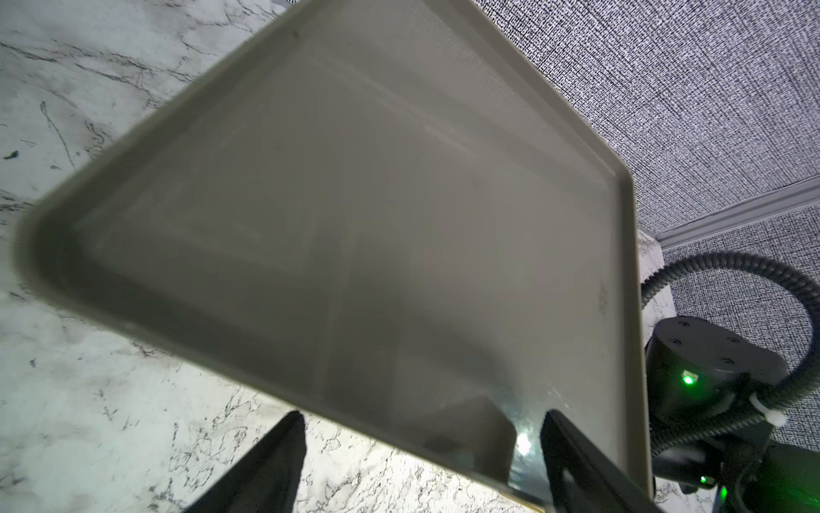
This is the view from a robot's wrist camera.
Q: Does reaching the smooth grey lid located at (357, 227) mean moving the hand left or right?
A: left
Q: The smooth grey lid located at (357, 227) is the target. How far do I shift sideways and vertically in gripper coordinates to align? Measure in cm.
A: 2.1 centimeters left and 5.2 centimeters up
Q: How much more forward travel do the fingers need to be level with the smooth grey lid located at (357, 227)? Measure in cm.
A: about 3.2 centimeters
